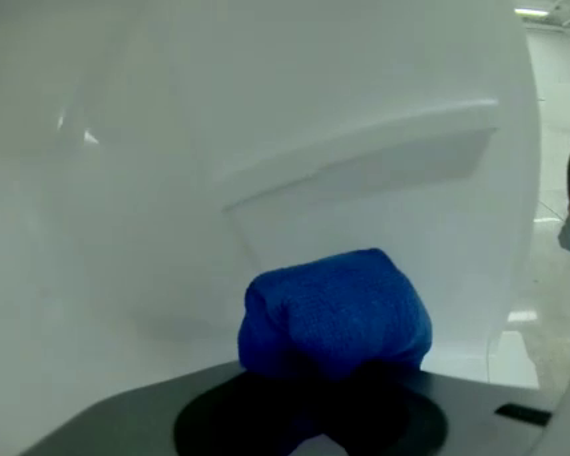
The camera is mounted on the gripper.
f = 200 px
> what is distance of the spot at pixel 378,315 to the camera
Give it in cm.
The depth is 7.1 centimetres.
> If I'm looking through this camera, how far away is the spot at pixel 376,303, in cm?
7.4 centimetres, roughly.
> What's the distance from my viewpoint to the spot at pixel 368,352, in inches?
Roughly 2.6 inches from the viewpoint.
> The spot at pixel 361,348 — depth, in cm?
6.5 centimetres.
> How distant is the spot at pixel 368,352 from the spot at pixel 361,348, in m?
Around 0.005 metres, point to point.
